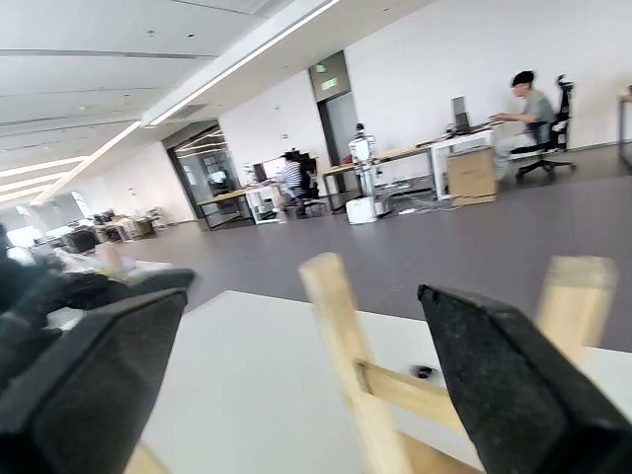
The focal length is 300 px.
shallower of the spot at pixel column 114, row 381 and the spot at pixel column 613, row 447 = the spot at pixel column 613, row 447
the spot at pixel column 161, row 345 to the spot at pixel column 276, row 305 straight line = 62 centimeters
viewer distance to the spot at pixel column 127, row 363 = 7 centimeters
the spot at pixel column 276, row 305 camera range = 70 centimeters
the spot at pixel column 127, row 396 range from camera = 7 centimeters
